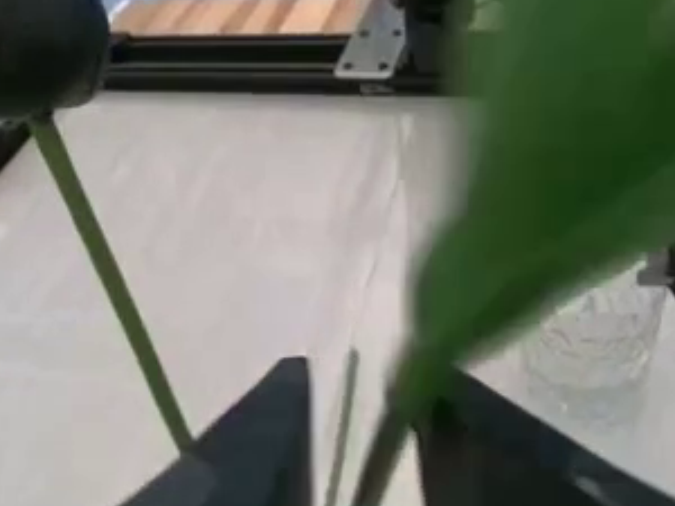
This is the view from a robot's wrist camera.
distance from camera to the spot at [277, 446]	7.6 cm.
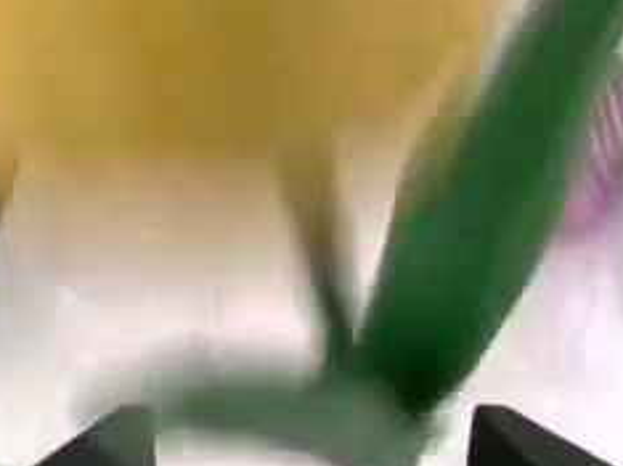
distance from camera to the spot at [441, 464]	35.8 cm.
